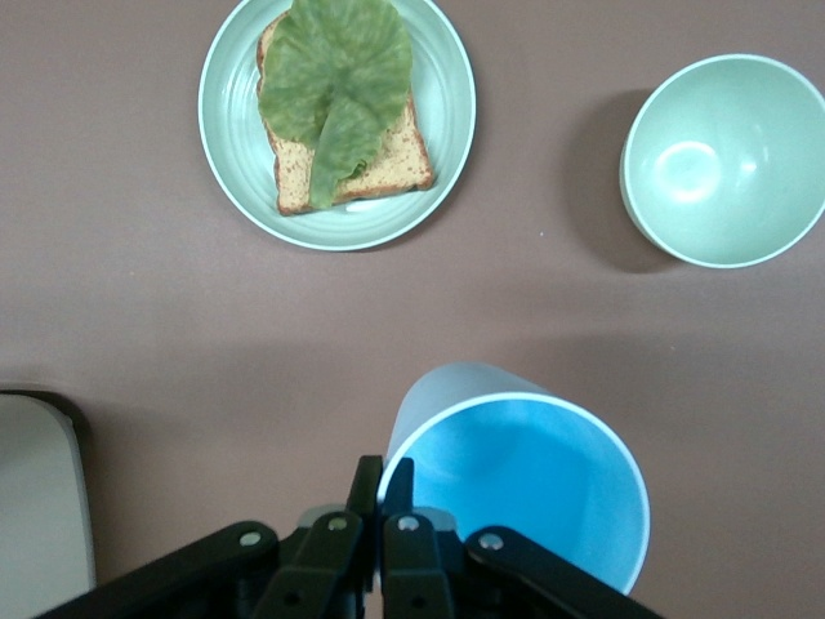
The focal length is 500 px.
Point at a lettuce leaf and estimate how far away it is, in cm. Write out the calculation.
Pixel: (339, 57)
Edges: (259, 104), (405, 104)
Size in the image = 405 − 259 = 146 px
Physical size ≈ 10.3 cm
Depth = focal length × physical size ÷ size in the image = 500 × 10.3 ÷ 146 = 35.3 cm
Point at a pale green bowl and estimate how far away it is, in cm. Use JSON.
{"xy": [723, 174], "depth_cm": 36.3}
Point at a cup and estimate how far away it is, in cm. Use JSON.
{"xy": [505, 454], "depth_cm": 21.1}
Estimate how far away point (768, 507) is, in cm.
39.5
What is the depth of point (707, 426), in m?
0.390
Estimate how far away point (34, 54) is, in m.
0.381
